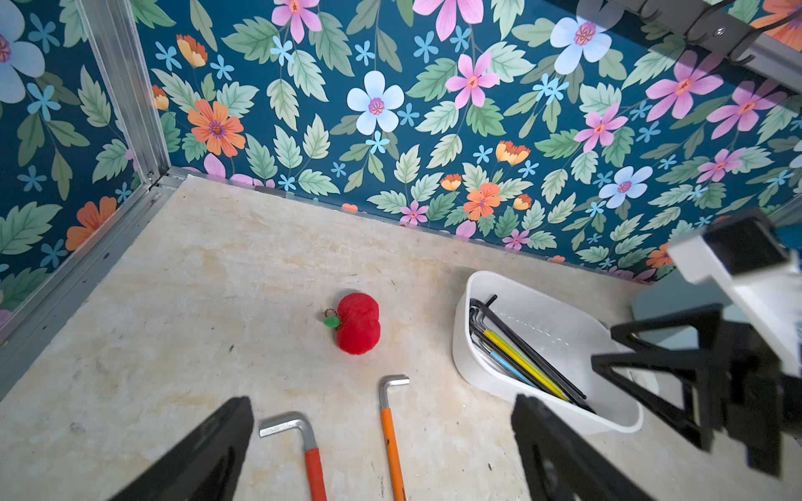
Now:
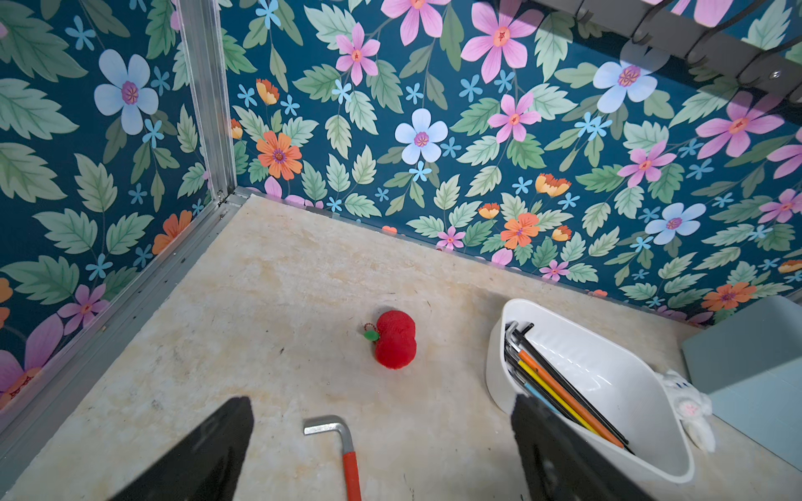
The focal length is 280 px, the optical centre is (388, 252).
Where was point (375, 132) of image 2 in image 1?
[324, 98]
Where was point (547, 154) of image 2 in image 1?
[506, 120]
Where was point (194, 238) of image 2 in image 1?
[120, 228]
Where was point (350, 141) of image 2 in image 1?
[297, 110]
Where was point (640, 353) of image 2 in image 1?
[595, 313]
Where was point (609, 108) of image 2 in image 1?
[566, 69]
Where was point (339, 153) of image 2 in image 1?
[286, 124]
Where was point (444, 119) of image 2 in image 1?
[399, 82]
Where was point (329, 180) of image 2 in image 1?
[279, 156]
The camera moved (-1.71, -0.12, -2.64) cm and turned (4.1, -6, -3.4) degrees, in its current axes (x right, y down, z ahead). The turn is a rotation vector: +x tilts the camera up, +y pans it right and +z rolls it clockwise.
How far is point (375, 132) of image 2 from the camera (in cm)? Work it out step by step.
Match in image 1: (324, 98)
Lens distortion: small, but non-square pixels can throw off triangulation
Depth ~ 48.5 cm
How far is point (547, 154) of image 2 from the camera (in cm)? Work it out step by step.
Match in image 1: (506, 120)
Lens distortion: small, but non-square pixels can throw off triangulation
Depth ~ 47.1 cm
